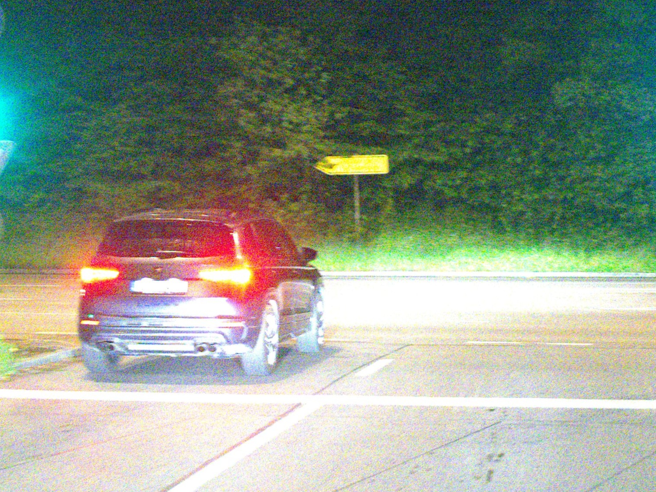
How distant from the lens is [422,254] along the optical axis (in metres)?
39.6

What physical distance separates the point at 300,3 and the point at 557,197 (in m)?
9.23

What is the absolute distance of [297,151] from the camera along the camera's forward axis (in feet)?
136

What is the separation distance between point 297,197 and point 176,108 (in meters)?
4.86

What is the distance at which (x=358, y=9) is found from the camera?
1694 inches

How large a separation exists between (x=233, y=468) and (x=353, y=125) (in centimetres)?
3458

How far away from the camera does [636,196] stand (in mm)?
39788

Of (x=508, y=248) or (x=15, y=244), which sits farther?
(x=15, y=244)

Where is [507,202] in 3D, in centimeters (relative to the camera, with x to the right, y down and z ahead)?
(503, -122, 4207)

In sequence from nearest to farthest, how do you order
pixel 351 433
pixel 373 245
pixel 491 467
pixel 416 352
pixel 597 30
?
pixel 491 467, pixel 351 433, pixel 416 352, pixel 597 30, pixel 373 245

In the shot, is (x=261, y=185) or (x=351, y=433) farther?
(x=261, y=185)

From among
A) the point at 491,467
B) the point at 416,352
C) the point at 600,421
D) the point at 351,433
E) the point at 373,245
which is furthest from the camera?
the point at 373,245

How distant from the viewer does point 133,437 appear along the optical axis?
412 inches

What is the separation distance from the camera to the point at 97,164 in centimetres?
4380

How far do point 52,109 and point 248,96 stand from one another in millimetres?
6736

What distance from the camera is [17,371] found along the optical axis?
13861 mm

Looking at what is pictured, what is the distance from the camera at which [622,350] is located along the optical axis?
17248 mm

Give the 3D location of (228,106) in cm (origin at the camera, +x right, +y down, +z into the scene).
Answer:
(-291, -405, 4397)

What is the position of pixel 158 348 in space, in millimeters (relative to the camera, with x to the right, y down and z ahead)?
(-1499, 902, 13349)

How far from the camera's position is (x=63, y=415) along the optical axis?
1161 centimetres

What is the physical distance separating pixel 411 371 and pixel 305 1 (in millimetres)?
30397

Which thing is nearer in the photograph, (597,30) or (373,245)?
(597,30)

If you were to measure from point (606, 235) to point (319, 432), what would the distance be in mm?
30562
